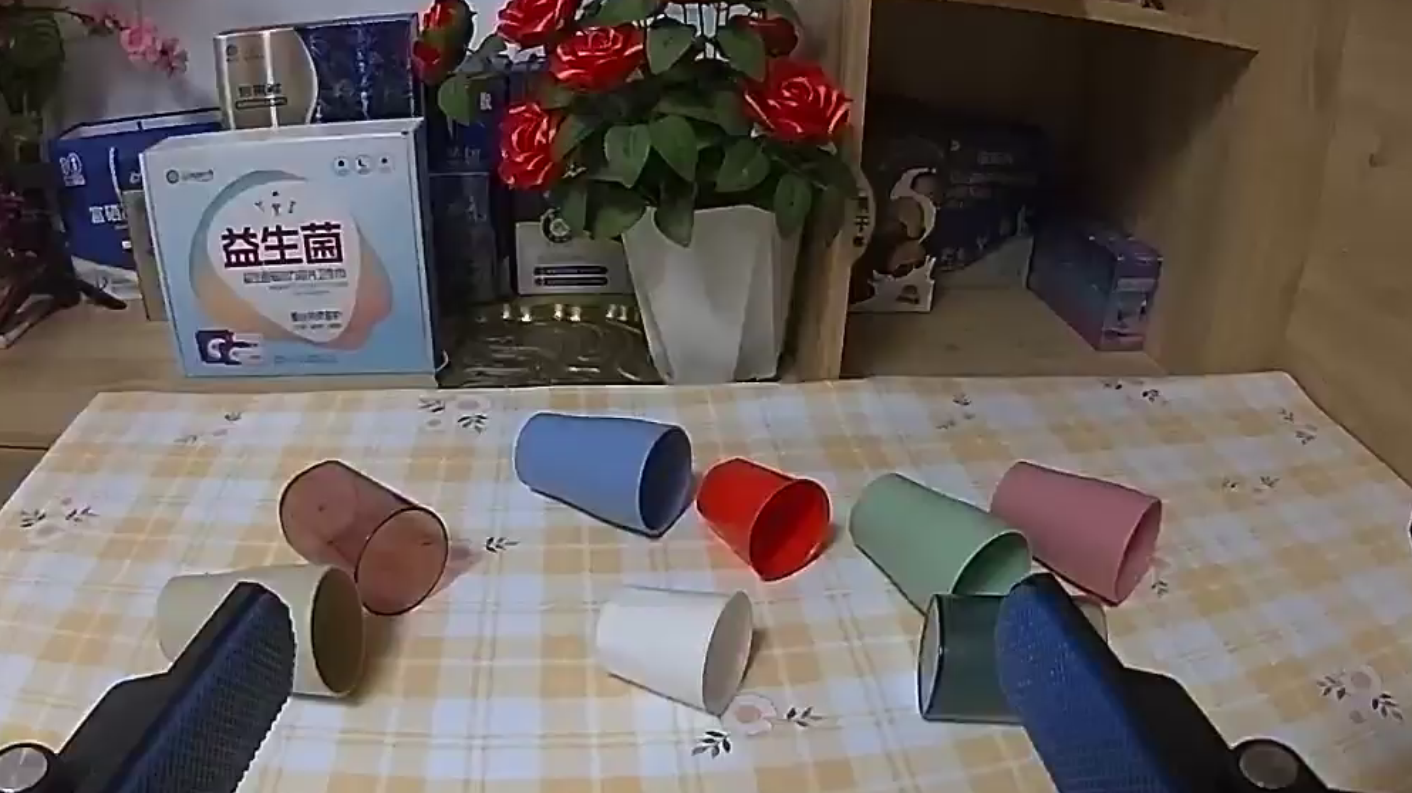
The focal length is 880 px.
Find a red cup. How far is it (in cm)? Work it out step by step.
Location: (768, 515)
Edge pixels: (719, 463), (815, 555)
Size in pixels = √((815 - 719)² + (555 - 463)²) = 133 px
Real size ≈ 8.6 cm
Depth = focal length × real size / size in pixels = 880 × 8.6 / 133 = 56.9 cm
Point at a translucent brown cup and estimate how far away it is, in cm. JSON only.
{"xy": [349, 520], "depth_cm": 47.2}
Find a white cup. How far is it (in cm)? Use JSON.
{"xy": [681, 643], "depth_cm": 40.4}
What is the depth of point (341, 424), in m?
0.681
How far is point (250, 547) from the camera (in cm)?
52.9
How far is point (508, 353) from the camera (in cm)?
85.8
